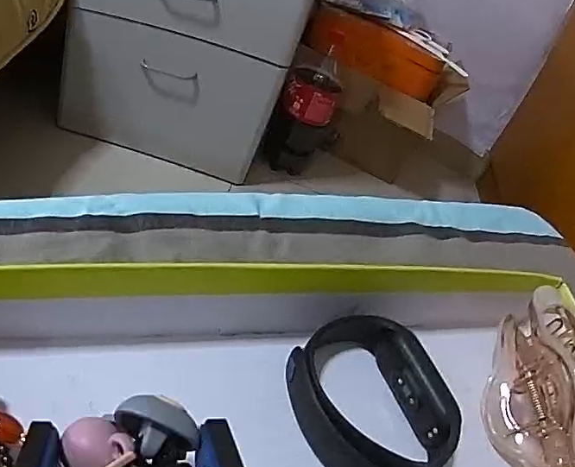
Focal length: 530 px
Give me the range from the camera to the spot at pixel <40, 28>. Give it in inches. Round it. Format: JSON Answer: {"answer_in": 28}
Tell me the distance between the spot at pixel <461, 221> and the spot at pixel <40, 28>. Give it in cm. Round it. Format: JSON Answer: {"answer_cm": 70}
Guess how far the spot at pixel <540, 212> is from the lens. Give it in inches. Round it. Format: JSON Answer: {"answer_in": 41}
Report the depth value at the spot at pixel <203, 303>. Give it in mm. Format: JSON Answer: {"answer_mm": 156}
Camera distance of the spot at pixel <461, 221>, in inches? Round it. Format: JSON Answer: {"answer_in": 11}
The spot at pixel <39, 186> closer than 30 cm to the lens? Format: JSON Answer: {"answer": false}
